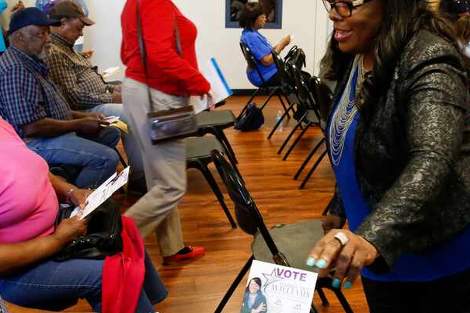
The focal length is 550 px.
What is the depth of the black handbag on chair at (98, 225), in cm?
191.5
